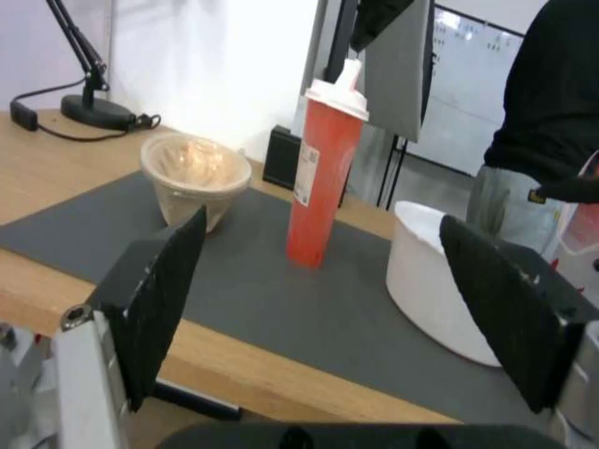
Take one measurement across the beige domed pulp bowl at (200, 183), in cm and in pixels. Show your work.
True span ≈ 11.4 cm
Opposite edges: (145, 173), (242, 191)
Apparent span = sqrt((242 - 145)^2 + (191 - 173)^2) = 99 px
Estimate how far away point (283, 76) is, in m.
0.83
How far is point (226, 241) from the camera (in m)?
0.42
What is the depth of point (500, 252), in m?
0.10
